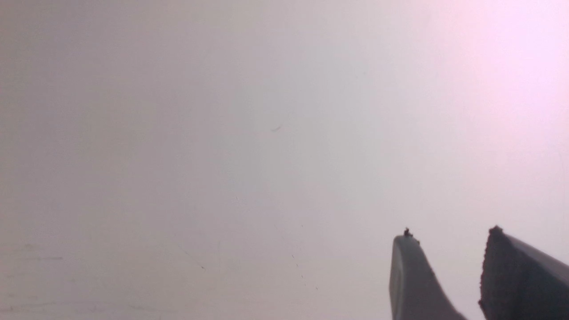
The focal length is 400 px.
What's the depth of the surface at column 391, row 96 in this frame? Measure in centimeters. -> Somewhere near 41.1 cm.
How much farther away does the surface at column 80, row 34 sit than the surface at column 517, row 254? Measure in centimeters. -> By about 27.7 cm.
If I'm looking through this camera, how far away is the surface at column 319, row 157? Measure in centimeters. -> About 39.7 cm.
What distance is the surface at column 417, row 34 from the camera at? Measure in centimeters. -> The camera is 41.7 cm from the surface at column 417, row 34.
